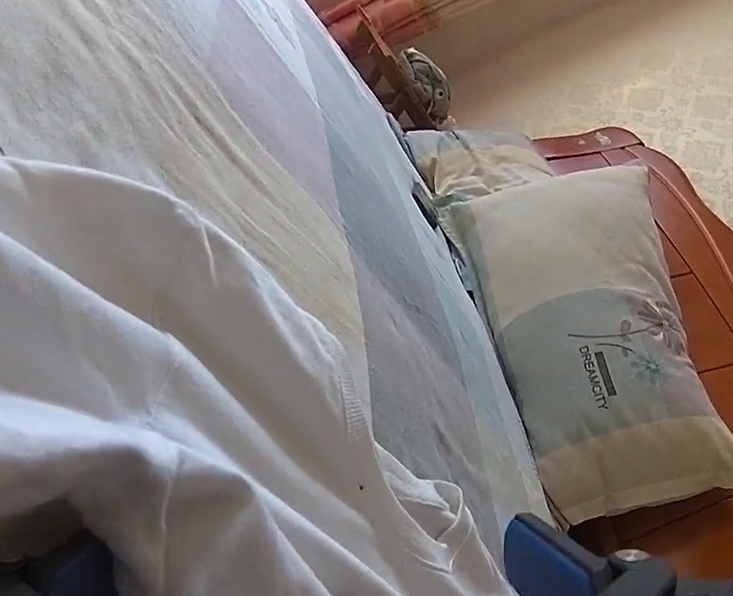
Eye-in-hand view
Q: Tell me: point (571, 87) or the pillow at (595, 344), which is nearer the camera?
A: The pillow at (595, 344).
Q: Estimate depth: point (577, 396). Round it. Spell it out.
A: Eighty-nine centimetres.
Q: please estimate depth for point (457, 470)
Round it. Spell it out.
A: Forty-seven centimetres.
Q: camera to point (562, 298) distance pls
Round it. Spell it out.
A: Ninety-eight centimetres.
Q: How much distance separates the camera from point (371, 17)? Round it. Spell it out.
A: Two hundred nine centimetres.
